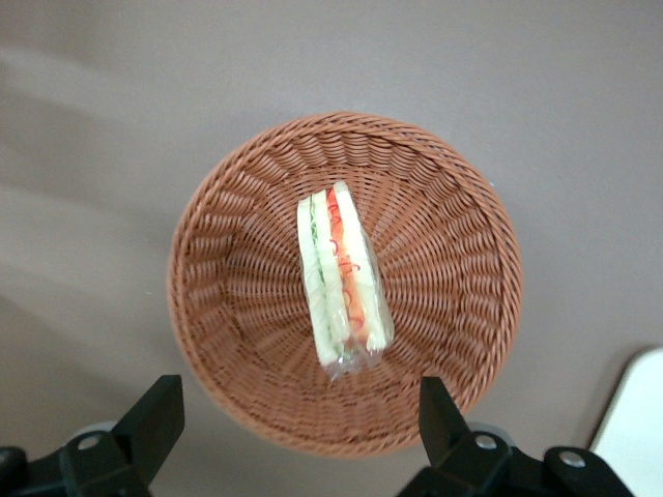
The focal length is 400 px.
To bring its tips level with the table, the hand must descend 22.6 centimeters.
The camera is 38.0 centimeters above the table.
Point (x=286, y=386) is 1.8 centimeters above the table.
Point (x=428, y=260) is 1.9 centimeters above the table.
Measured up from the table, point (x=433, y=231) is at 1.6 centimeters.
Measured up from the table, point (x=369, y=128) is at 5.9 centimeters.
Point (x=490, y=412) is 0.0 centimeters above the table.
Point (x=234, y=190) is 4.1 centimeters above the table.
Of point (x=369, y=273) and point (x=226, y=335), point (x=369, y=273) is higher.
